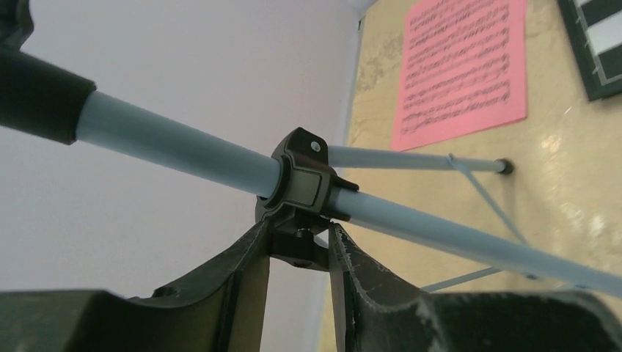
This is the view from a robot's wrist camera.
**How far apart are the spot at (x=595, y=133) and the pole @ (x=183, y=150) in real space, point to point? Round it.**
39 cm.

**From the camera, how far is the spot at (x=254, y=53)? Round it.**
61 cm.

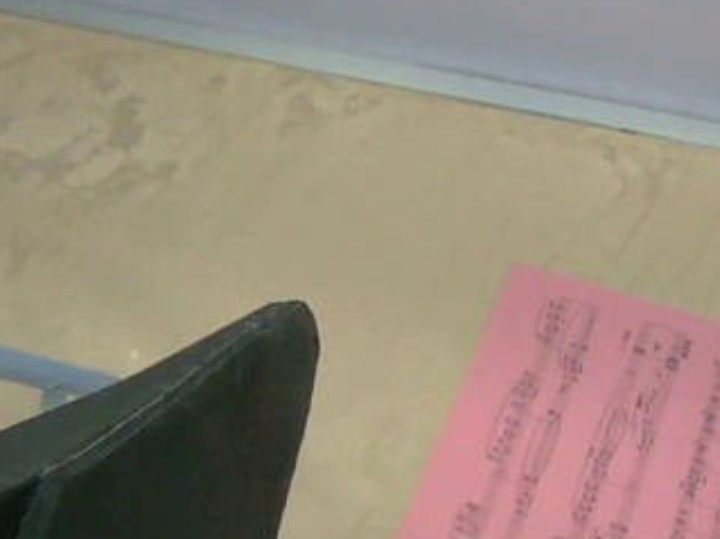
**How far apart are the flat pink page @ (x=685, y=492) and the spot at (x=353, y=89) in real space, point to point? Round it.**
37 cm.

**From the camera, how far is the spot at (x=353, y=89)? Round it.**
74 cm.

